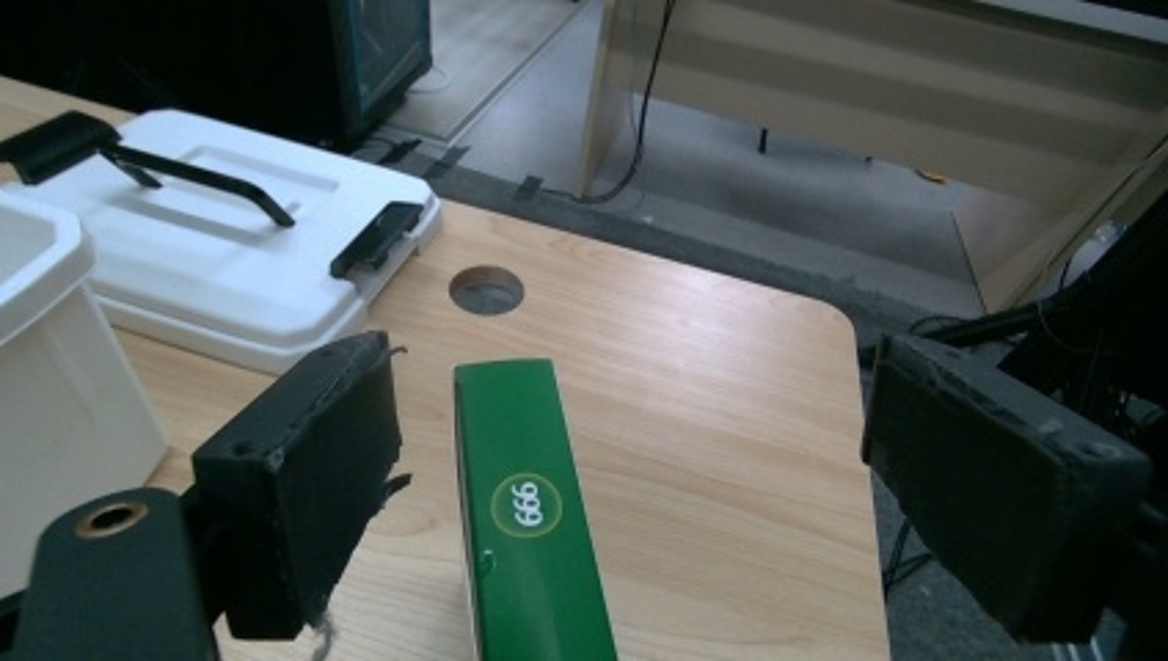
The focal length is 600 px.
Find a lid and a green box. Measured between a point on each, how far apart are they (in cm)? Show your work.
Lid: pixel (45, 254), depth ≈ 19.0 cm
Green box: pixel (533, 576), depth ≈ 12.6 cm
Gap across the image ≈ 17.8 cm
Depth gap = 19.0 - 12.6 = 6.4 cm
Straight-line distance = sqrt(gap across the image^2 + depth gap^2) = sqrt(17.8^2 + 6.4^2) = 18.9 cm
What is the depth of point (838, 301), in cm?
148.2
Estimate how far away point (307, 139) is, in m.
1.528
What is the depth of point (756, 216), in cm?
170.8
